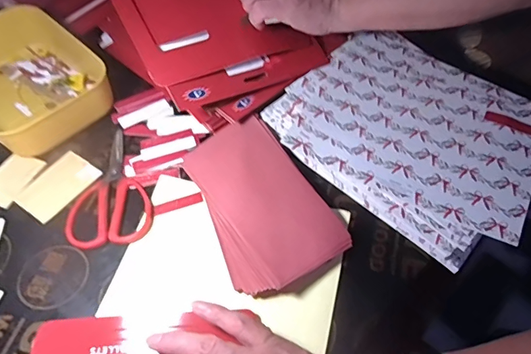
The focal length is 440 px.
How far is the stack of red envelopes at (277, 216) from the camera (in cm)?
45.3
